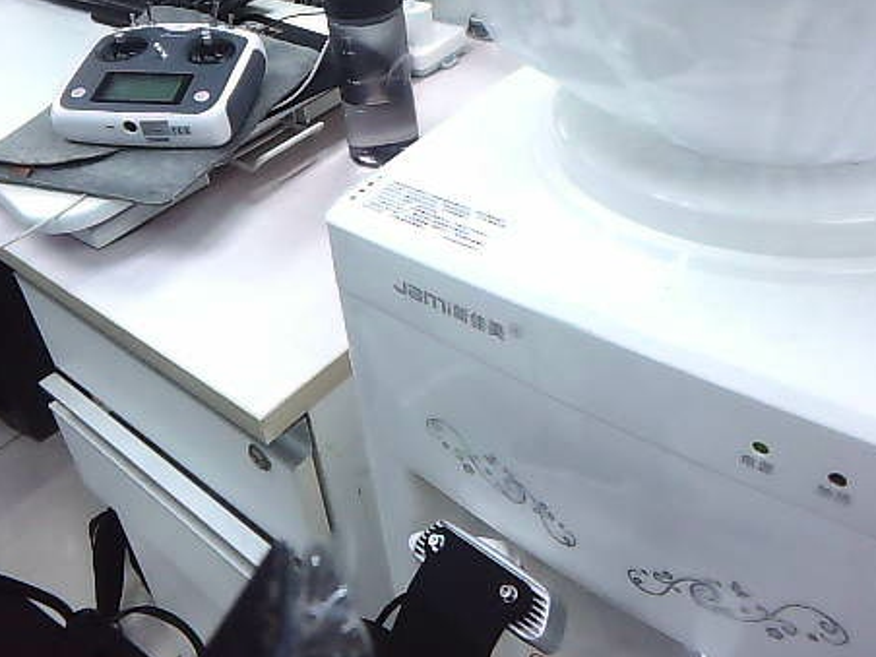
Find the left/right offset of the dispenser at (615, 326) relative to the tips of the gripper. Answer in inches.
3.6 to the right
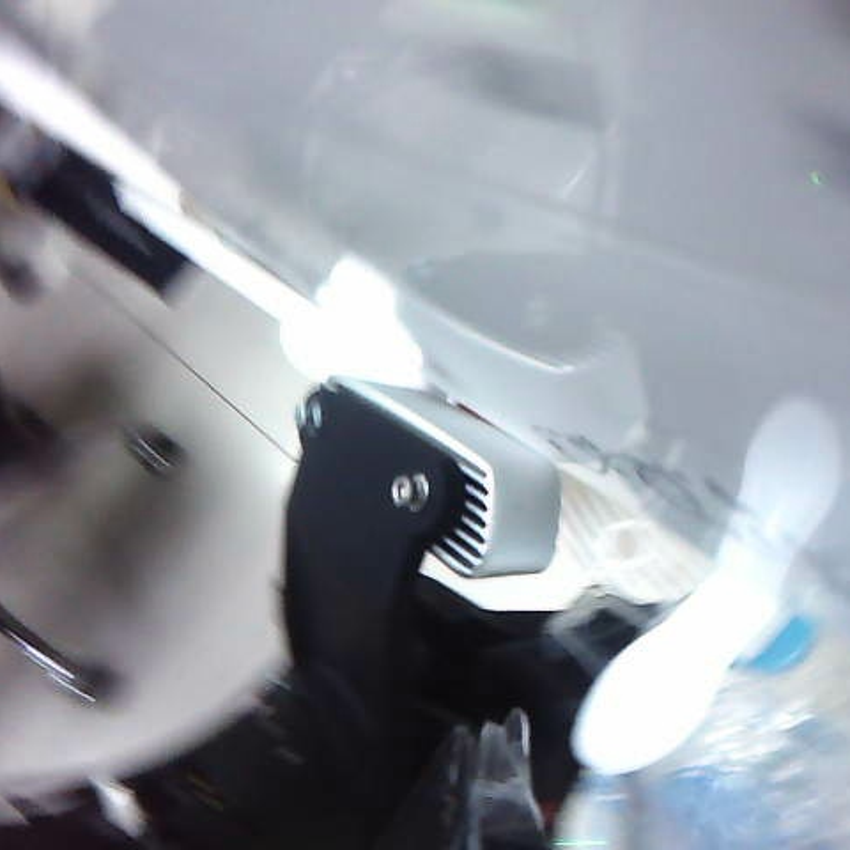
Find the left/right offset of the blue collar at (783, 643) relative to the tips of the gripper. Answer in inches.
2.2 to the right
